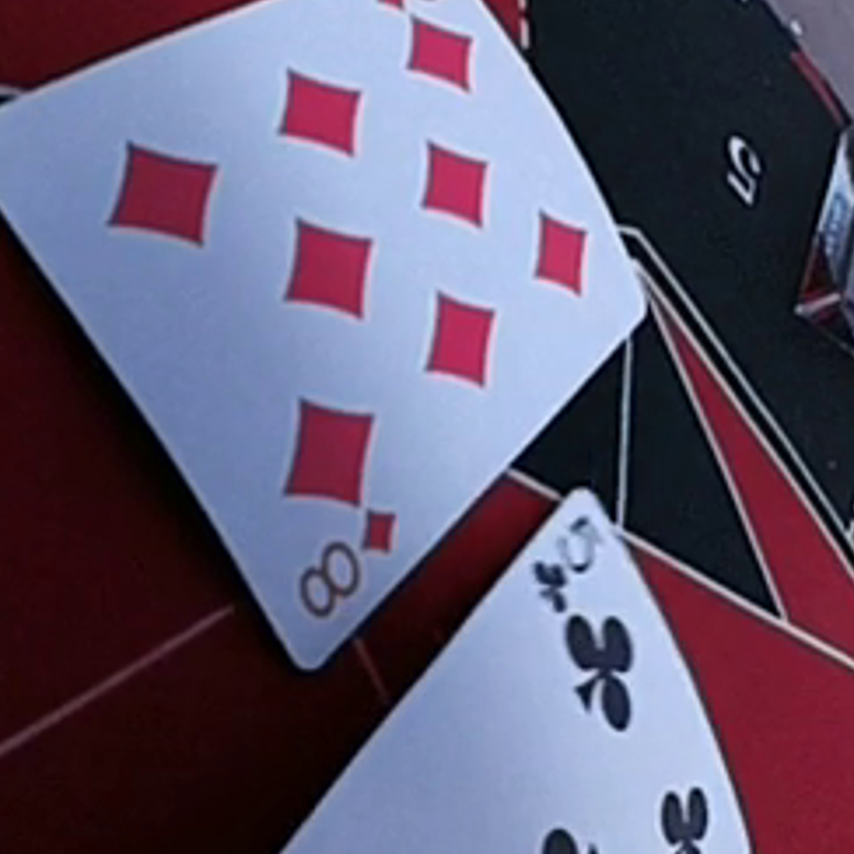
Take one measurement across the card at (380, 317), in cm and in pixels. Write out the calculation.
True size ≈ 6.1 cm
Edge pixels: (189, 28), (488, 481)
Size in pixels = √((488 - 189)² + (481 - 28)²) = 543 px
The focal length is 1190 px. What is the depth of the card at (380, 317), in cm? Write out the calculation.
Distance from the camera = focal length × true size / size in pixels = 1190 × 6.1 / 543 = 13.4 cm
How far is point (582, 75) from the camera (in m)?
0.176
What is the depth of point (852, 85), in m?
0.264
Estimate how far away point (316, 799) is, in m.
0.110
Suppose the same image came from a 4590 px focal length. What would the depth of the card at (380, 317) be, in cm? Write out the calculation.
Distance from the camera = focal length × true size / size in pixels = 4590 × 6.1 / 543 = 51.6 cm
